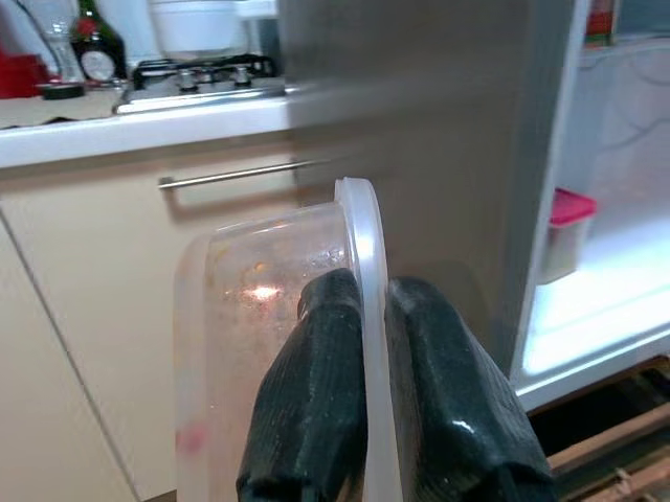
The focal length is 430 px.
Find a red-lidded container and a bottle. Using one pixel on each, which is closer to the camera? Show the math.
Red-lidded container: pixel (573, 209), depth ~ 36.5 cm
Bottle: pixel (98, 46), depth ~ 86.2 cm
Depths: 36.5 < 86.2
Answer: red-lidded container
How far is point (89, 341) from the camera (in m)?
0.646
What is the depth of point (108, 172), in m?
0.549
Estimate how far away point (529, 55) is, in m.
0.182
